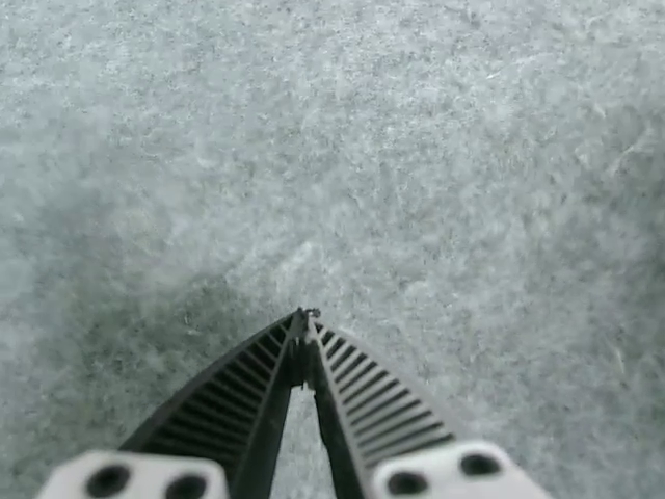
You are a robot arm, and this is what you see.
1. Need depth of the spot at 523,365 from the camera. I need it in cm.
17.2 centimetres or so.
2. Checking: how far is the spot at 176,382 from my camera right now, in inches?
I'd say 7.2 inches.
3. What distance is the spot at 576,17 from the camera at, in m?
Depth: 0.234 metres.
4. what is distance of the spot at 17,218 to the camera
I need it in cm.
It's roughly 22.0 centimetres from the lens.
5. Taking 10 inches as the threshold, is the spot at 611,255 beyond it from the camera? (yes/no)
No.
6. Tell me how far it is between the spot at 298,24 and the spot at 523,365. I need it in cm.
20.1 centimetres or so.
